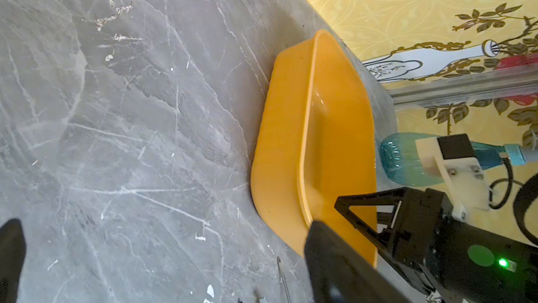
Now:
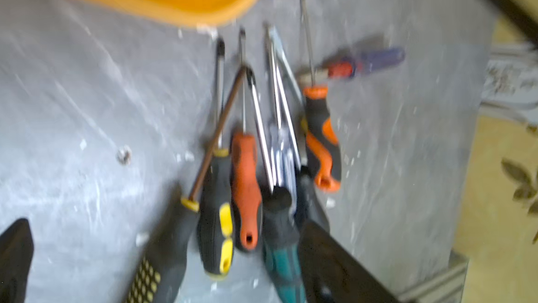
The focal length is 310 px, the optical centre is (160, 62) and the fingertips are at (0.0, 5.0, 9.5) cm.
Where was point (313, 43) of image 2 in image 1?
[292, 302]
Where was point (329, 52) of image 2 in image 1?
out of view
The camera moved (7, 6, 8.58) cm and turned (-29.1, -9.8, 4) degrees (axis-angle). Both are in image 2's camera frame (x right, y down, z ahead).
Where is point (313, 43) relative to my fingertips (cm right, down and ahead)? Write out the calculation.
Same point in image 1: (292, 302)
Lens distortion: small, but non-square pixels can throw off triangulation
Depth ≈ 28.2 cm
Right of the camera = (x − centre x) × depth ÷ focal length = (313 − 160) × 28.2 ÷ 310 = 13.9 cm
Down from the camera = (y − centre y) × depth ÷ focal length = (43 − 62) × 28.2 ÷ 310 = -1.7 cm
Offset = (right, down, depth) − fingertips = (13.9, -1.7, 28.2) − (0.0, 5.0, 9.5) = (13.9, -6.7, 18.7) cm
Would closing now pinch that exact spot? no
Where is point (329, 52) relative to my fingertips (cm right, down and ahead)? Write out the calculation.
Same point in image 1: out of view, so can't triangulate
Depth ≈ 29.5 cm
Right of the camera ≈ 16.0 cm
Down from the camera ≈ -0.8 cm
Offset = (right, down, depth) − fingertips = (16.0, -0.8, 29.5) − (0.0, 5.0, 9.5) = (16.0, -5.8, 20.0) cm
Would closing now pinch that exact spot? no
